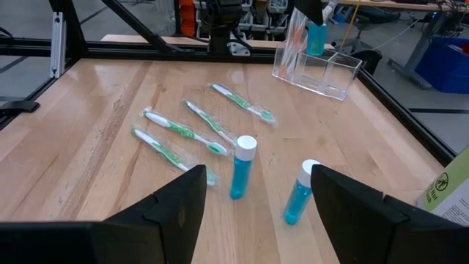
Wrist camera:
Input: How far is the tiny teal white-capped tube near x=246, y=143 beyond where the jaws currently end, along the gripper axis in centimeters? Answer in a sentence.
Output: Only counting the approach direction, the tiny teal white-capped tube near x=246, y=143 is forward of the fingertip plane by 14.5 centimetres.
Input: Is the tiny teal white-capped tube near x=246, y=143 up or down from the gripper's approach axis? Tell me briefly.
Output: Shift down.
